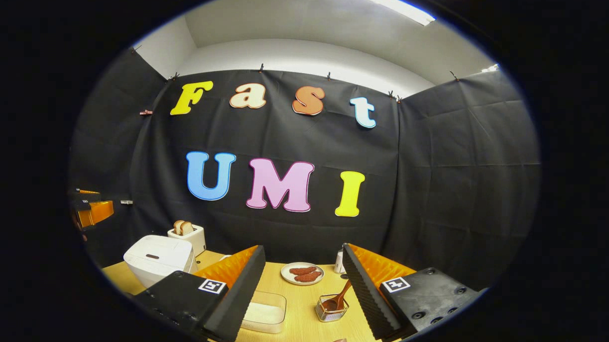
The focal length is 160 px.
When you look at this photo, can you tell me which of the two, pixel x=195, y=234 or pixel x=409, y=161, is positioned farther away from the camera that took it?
pixel x=409, y=161
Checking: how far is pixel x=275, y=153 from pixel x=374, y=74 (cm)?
128.6
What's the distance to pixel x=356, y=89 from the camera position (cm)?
102.2
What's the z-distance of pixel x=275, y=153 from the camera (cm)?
86.8
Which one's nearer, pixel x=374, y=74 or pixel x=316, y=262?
pixel x=316, y=262
